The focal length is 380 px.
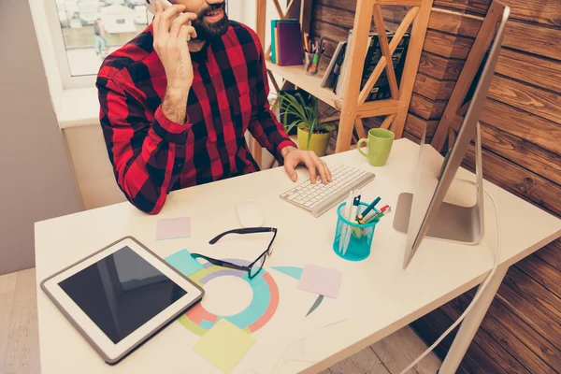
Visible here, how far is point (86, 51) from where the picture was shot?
84.5 inches

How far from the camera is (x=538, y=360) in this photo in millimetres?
1193

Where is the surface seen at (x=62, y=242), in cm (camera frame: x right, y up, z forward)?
(-48, -12, 84)

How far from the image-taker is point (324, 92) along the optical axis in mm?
1566

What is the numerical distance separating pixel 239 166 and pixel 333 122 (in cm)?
85

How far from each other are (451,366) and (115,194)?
1809mm

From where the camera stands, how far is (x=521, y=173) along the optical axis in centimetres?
116

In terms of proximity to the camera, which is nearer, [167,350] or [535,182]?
[167,350]

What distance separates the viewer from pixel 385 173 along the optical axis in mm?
1207

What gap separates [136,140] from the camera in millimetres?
979

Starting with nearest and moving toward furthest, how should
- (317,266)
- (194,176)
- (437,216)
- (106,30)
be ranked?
(317,266)
(437,216)
(194,176)
(106,30)

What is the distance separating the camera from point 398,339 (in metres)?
1.55

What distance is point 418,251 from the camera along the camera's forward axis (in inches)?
34.9

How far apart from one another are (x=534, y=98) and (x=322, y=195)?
673mm

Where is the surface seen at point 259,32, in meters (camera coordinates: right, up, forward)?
(-0.11, 0.79, 1.93)

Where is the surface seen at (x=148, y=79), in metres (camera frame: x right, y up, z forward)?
(-0.36, 0.29, 1.03)

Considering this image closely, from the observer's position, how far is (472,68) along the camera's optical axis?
2.48ft

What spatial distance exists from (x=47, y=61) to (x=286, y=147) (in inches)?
47.9

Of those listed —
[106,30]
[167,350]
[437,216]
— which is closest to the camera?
[167,350]

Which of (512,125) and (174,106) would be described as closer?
(174,106)

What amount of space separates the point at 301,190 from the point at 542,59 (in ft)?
2.48

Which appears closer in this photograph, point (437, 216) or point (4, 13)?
point (437, 216)

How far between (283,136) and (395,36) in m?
0.53
